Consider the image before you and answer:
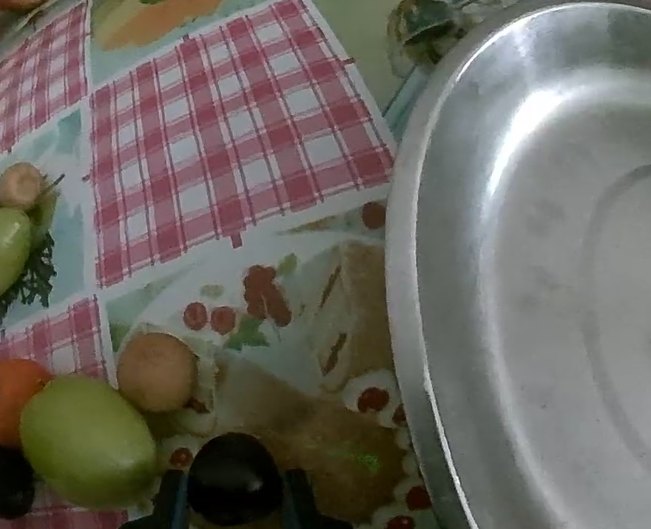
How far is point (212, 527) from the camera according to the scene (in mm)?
121

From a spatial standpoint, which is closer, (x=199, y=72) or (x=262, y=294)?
(x=262, y=294)

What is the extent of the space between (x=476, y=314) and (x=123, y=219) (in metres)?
0.137

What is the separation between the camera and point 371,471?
0.120 meters

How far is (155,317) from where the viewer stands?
15.3 cm

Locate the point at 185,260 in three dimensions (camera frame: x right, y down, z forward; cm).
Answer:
(-5.0, -0.2, 15.8)

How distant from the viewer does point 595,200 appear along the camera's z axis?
0.445ft

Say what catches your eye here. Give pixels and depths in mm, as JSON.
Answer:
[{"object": "metal lid", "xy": [564, 155], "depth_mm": 142}, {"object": "dark plum", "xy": [235, 473], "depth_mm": 107}, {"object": "round brown fruit", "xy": [157, 371], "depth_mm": 125}]

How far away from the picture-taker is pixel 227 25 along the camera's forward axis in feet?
0.669

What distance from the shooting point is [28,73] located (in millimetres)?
243

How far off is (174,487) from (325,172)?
113mm

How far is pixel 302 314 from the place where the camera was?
0.465 ft

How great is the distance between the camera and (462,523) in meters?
0.083

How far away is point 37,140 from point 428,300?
0.224 metres

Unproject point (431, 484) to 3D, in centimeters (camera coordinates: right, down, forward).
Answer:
(2.5, 4.5, 8.8)

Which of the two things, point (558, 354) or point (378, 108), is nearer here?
point (558, 354)

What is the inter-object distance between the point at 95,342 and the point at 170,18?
0.183 m
